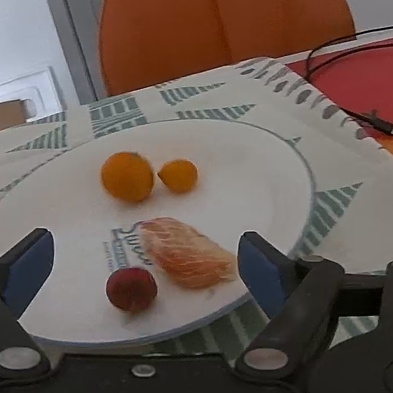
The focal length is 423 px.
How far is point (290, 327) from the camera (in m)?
0.065
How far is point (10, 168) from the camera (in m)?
0.415
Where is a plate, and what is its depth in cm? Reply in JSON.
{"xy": [273, 154], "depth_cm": 25.5}
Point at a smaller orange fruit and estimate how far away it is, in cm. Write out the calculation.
Position in the image: (178, 175)
Edge pixels: (166, 162), (193, 189)
Size in pixels = √((193 − 166)² + (189 − 162)²) = 38 px
Real size ≈ 2.6 cm
Depth = focal length × real size ÷ size in pixels = 423 × 2.6 ÷ 38 = 28.9 cm
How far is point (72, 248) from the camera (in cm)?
26.8
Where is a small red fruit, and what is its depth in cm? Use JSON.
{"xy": [130, 289], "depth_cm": 19.3}
